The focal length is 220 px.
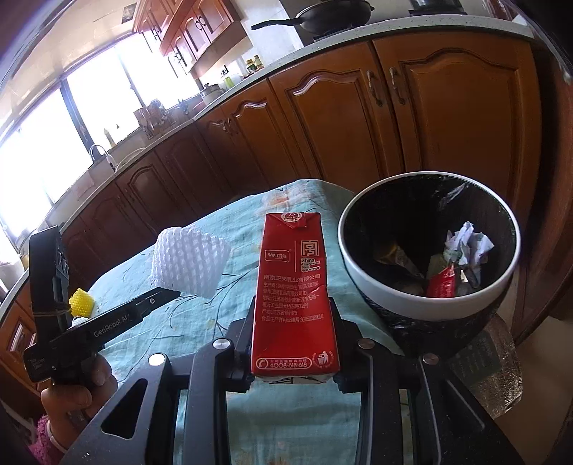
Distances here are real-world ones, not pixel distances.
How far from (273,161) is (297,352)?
1.11 m

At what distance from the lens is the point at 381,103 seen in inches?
19.78

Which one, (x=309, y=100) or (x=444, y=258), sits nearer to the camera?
(x=444, y=258)

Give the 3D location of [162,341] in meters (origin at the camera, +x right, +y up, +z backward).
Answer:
(-0.172, -0.128, -0.237)

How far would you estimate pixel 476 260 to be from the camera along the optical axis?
7.23 inches

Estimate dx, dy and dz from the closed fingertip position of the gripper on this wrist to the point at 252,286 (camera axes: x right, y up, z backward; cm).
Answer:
(-4.6, -1.1, -12.0)

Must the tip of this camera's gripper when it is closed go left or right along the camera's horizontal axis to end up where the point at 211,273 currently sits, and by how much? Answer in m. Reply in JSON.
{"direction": "left", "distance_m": 0.067}

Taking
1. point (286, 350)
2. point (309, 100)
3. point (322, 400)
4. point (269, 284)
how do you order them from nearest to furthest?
point (286, 350)
point (269, 284)
point (322, 400)
point (309, 100)

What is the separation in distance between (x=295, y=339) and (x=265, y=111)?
3.249 ft

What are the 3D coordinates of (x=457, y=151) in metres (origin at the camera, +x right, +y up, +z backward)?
(0.462, 0.259, -0.441)

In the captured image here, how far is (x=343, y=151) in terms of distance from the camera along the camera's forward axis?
0.75 meters

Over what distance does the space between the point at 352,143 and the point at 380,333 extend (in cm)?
69.7

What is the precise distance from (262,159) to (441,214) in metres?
1.04

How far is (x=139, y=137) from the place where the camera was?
1.37m

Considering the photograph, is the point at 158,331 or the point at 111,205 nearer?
the point at 158,331

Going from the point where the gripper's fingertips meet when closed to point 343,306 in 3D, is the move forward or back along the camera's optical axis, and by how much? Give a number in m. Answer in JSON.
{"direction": "forward", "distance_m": 0.053}

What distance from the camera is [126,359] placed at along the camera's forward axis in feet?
0.76

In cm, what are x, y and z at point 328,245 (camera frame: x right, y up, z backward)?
(4.2, -0.1, -24.5)

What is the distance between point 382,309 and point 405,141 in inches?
23.22

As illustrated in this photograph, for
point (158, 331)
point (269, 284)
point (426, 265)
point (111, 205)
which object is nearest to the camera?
point (269, 284)

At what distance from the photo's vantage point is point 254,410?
0.14m

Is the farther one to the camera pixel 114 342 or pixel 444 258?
pixel 114 342

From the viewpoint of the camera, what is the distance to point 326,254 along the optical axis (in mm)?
231

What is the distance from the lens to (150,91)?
1400 mm

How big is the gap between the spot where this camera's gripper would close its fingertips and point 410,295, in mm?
85

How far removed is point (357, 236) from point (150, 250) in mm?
493

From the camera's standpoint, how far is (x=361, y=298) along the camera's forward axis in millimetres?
186
